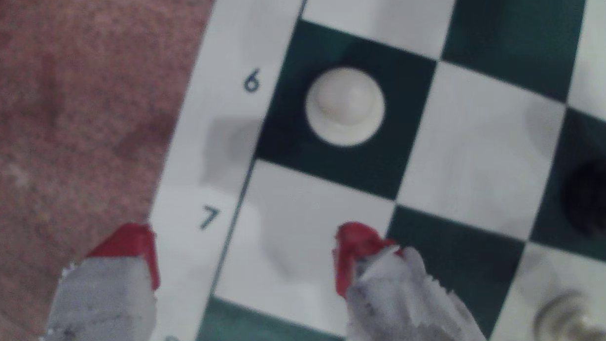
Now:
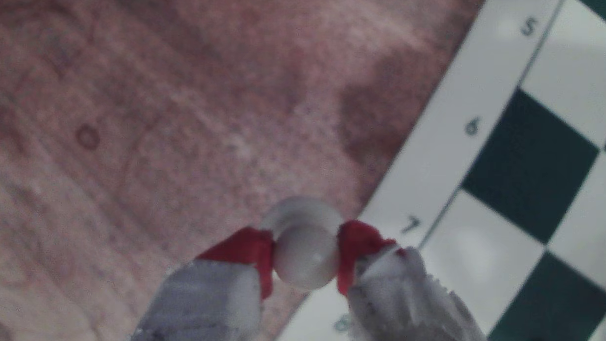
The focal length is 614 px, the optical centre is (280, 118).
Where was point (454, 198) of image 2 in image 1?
[252, 172]
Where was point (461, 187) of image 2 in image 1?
[256, 156]
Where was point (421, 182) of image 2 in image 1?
[209, 164]
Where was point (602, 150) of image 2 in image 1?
[439, 60]
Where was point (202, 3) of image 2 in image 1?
out of view
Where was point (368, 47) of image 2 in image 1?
[116, 30]
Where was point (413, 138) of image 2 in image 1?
[186, 115]
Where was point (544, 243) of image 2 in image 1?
[391, 198]
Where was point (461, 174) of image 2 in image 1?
[253, 141]
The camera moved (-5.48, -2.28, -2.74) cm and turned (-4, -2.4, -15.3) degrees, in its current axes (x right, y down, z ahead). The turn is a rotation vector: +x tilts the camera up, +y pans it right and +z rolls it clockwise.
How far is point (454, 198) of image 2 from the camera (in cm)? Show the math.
Match in image 1: (252, 172)
Lens distortion: too large to triangulate
Depth by eye ≈ 17.8 cm
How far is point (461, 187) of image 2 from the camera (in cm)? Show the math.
Match in image 1: (256, 156)
Lens distortion: too large to triangulate
Depth by eye ≈ 17.8 cm
